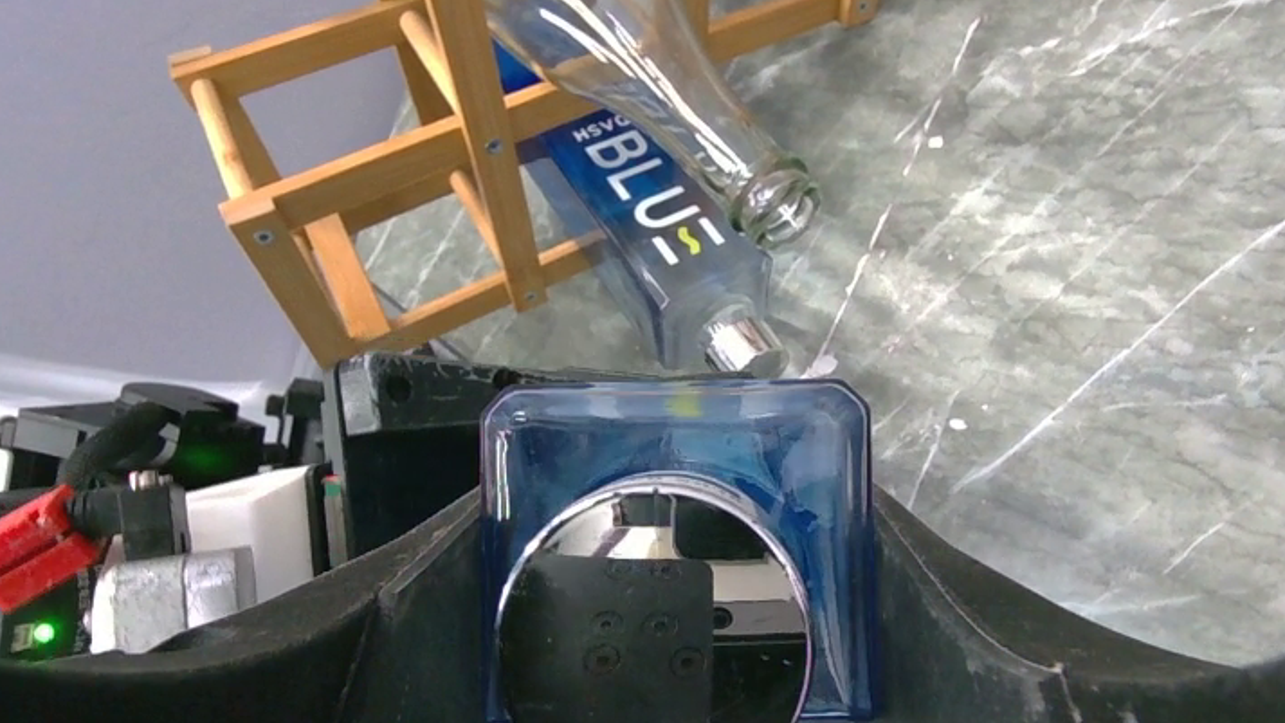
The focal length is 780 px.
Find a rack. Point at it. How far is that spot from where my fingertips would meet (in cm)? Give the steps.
Where the fingertips would meet: at (684, 493), depth: about 14.9 cm
Rack: at (294, 217), depth: about 33.7 cm
Ahead = object depth - fingertip depth = 33.7 - 14.9 = 18.8 cm
Right of the fingertips: about -17.7 cm
Down from the fingertips: about -9.6 cm
Distance = sqrt(ahead^2 + right^2 + down^2) = sqrt(18.8^2 + (-17.7)^2 + (-9.6)^2) = 27.5 cm
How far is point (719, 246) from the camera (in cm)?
36.4
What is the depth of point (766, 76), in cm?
45.9
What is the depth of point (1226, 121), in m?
0.32
